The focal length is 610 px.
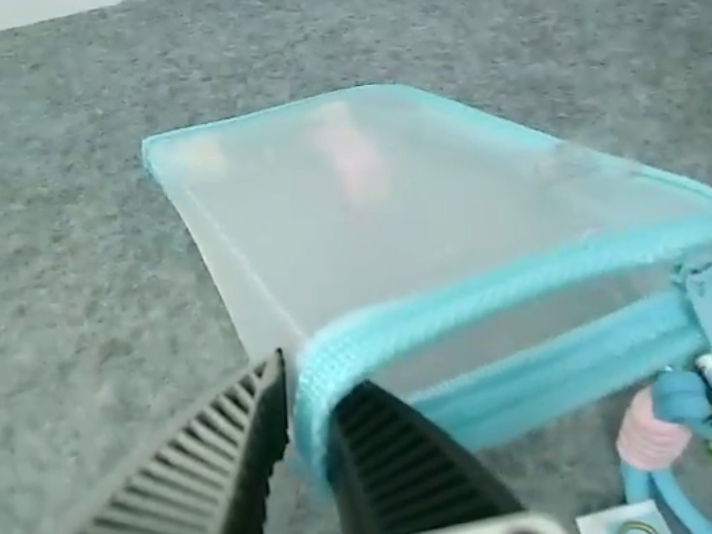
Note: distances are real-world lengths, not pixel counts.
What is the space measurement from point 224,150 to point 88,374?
110 millimetres

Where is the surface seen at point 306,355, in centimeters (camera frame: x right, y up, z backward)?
(-0.9, -1.7, -11.6)

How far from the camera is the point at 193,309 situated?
0.785 feet

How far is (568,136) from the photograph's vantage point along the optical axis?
0.288 m

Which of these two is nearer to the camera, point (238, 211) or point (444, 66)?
point (238, 211)

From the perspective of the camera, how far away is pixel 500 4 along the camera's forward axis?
36.4 centimetres

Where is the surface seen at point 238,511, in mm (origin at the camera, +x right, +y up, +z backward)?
(-17, -35, -87)

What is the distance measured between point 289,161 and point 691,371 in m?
0.173

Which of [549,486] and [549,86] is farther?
[549,86]

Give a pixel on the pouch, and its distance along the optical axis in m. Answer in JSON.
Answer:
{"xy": [397, 209], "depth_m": 0.228}

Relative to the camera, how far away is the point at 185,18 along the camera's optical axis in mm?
378

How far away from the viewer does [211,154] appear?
0.884ft

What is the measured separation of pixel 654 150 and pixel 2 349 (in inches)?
11.35

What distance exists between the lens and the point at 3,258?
264mm

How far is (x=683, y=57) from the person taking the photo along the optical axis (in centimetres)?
32.0

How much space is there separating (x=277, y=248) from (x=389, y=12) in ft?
0.697

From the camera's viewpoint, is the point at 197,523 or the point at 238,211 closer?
the point at 197,523

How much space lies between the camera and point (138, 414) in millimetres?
213
